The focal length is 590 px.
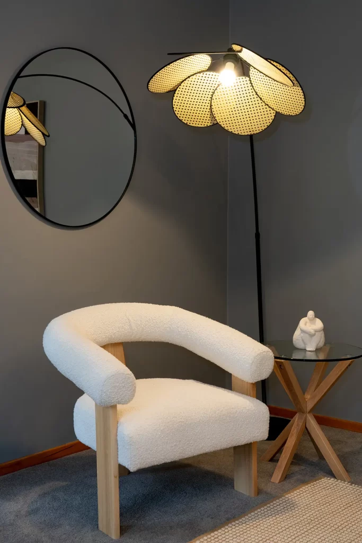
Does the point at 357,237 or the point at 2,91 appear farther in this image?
the point at 357,237

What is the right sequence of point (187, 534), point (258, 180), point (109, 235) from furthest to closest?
1. point (258, 180)
2. point (109, 235)
3. point (187, 534)

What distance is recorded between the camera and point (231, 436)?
211 cm

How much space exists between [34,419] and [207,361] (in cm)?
120

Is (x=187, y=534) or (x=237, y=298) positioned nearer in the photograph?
(x=187, y=534)

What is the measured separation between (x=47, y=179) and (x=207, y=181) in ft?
3.70

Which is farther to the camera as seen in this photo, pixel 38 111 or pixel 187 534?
pixel 38 111

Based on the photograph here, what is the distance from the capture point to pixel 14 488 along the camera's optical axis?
2381 mm

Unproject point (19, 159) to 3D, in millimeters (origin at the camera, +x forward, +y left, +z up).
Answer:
(2494, 688, 477)

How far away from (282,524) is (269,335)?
4.86 ft

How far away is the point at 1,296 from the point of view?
2469 millimetres

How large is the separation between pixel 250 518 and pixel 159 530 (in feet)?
1.08

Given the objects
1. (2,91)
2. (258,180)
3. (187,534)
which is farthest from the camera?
(258,180)

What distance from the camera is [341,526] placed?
2.03m

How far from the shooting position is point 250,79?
2.62 metres

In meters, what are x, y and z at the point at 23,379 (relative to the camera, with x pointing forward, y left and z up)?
(2.57, 0.69, -0.48)

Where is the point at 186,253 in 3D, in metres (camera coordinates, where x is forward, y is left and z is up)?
(3.31, -0.03, 0.10)

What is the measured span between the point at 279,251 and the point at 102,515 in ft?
6.06

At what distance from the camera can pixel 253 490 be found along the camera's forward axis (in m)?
2.29

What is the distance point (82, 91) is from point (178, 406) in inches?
60.3

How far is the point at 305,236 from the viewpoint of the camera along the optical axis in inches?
128

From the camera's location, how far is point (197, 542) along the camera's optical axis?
6.26ft

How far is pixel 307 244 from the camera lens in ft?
10.6
